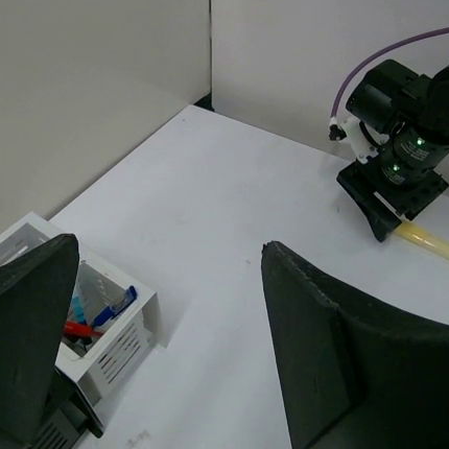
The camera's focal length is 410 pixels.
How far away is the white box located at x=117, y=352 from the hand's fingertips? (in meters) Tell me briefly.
Roughly 0.285 metres.
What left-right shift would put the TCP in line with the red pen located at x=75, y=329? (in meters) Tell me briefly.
Approximately 0.099 metres left.
